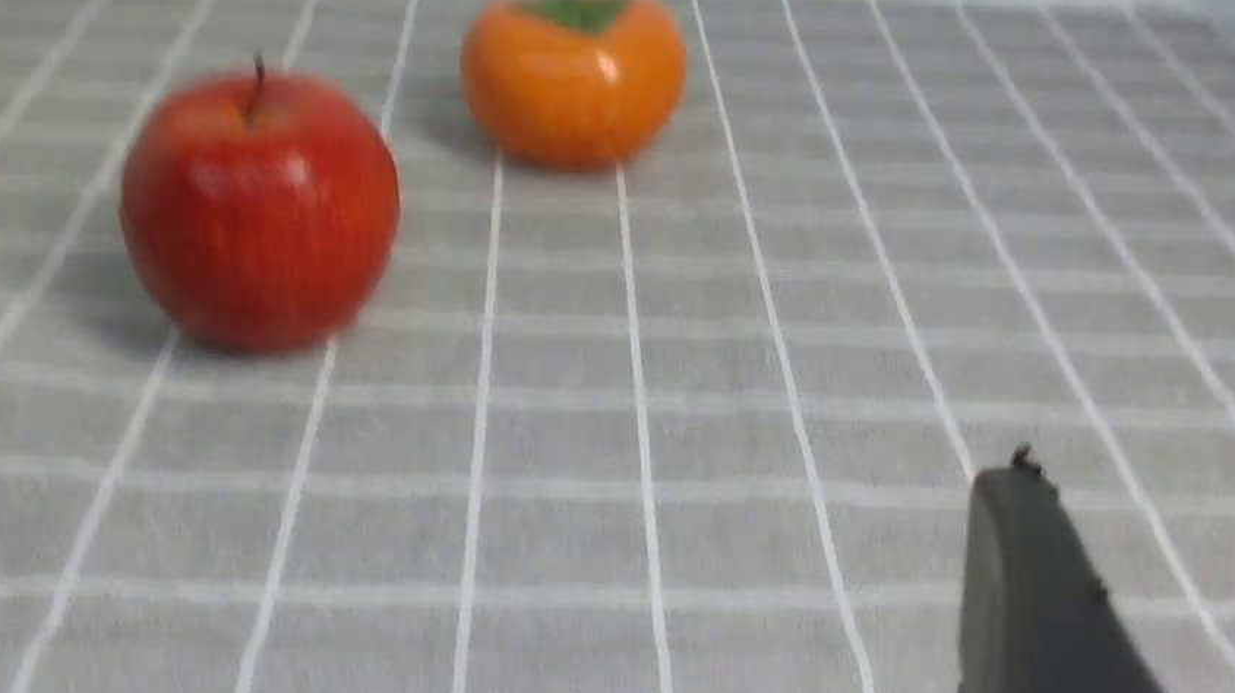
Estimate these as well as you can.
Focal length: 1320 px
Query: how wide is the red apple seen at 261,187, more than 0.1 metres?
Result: No
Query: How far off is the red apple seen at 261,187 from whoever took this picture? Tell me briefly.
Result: From the lens, the red apple seen at 261,187 is about 0.373 metres away.
